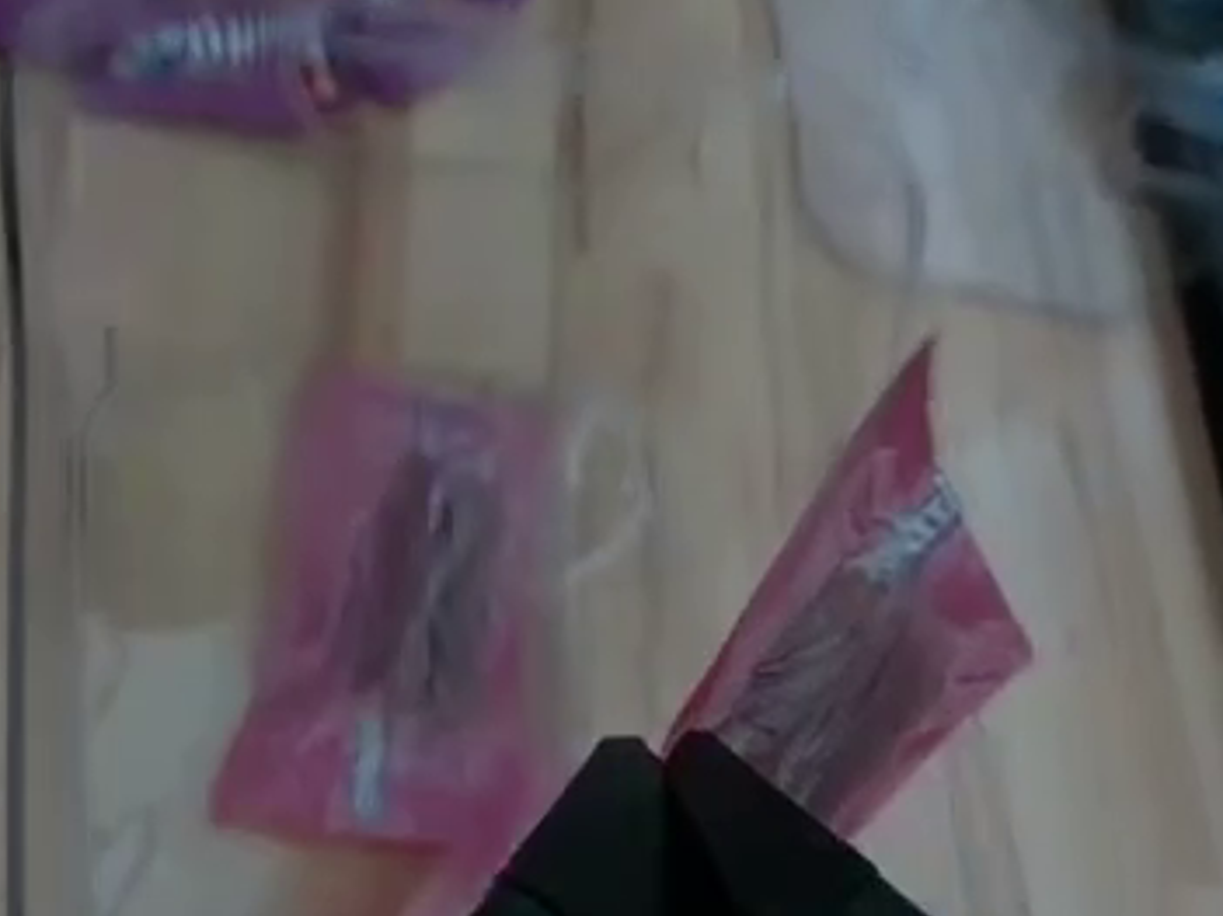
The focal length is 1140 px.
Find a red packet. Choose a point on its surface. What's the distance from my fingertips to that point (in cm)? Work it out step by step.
Where the fingertips would meet: at (628, 783), depth ~ 10.9 cm
Red packet: at (388, 750), depth ~ 25.9 cm
Ahead = object depth - fingertip depth = 25.9 - 10.9 = 15.0 cm
Right of the fingertips ~ -4.0 cm
Down from the fingertips ~ 1.8 cm
Distance = sqrt(ahead**2 + right**2 + down**2) = sqrt(15.0**2 + (-4.0)**2 + 1.8**2) = 15.6 cm
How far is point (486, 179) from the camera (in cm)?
32.6
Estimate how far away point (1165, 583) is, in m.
0.37
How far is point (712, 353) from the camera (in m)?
0.33
